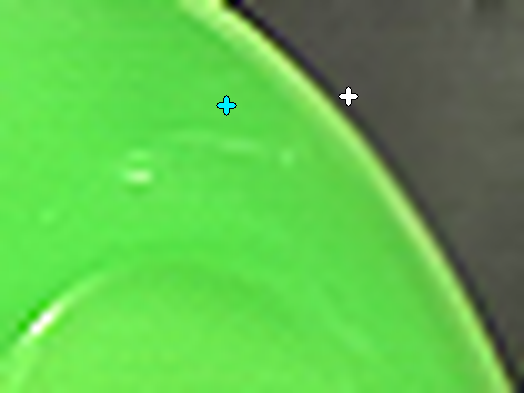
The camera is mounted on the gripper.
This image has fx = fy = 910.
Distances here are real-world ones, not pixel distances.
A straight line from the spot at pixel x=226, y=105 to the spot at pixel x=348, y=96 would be thirty-two centimetres long.
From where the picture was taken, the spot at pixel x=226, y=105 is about fourteen centimetres away.
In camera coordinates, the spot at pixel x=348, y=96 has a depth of forty-five centimetres.
